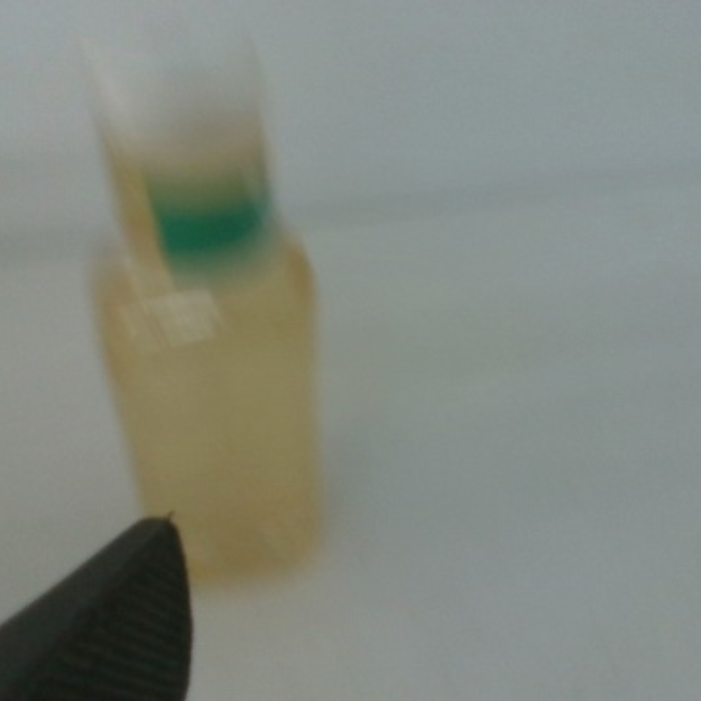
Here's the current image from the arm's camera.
Identify whether the yellow bottle at (209, 370) is left or right of the gripper in the image. Hmm, left.
How much more must the gripper move forward for its fingers to be level with the yellow bottle at (209, 370)? I'd say 127 millimeters.
